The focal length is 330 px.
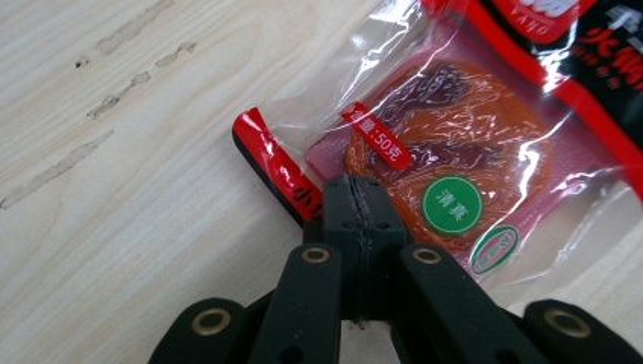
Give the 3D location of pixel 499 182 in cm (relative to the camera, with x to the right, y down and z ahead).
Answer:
(5.1, 0.0, 9.3)

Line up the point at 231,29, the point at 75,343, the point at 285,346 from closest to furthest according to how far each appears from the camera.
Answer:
the point at 285,346 < the point at 75,343 < the point at 231,29

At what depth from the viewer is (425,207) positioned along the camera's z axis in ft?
0.310

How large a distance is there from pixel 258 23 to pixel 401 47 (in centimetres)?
6.3

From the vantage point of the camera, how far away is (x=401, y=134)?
10.0 centimetres

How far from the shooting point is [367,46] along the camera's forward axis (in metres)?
0.141

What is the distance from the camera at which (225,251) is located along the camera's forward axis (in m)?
0.120

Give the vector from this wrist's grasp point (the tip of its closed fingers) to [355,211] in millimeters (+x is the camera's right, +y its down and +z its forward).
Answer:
(-1, 0, -31)

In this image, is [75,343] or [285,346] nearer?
[285,346]

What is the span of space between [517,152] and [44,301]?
0.163 meters

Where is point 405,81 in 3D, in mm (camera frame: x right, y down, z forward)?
(27, -33, 107)

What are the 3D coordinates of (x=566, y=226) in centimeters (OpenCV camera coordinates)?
(9.1, 1.6, 12.1)

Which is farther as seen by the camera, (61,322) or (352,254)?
(61,322)

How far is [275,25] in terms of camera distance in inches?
5.65

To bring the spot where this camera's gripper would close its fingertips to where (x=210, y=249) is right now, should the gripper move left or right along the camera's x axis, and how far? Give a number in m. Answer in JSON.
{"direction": "left", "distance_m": 0.050}

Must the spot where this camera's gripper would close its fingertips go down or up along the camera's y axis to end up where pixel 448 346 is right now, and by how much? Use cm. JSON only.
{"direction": "down", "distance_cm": 1.7}

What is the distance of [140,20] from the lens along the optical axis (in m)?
0.145

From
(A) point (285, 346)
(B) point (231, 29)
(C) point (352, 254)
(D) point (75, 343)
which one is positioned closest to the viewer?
(A) point (285, 346)

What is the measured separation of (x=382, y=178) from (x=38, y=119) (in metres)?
0.141

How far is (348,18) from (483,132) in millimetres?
84

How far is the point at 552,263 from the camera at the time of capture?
0.386 feet

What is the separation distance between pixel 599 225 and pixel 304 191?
0.111m

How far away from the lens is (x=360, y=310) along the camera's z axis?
77 millimetres

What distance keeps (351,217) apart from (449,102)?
0.048 meters

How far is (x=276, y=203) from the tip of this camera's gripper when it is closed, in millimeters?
28

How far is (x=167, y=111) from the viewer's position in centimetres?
13.4
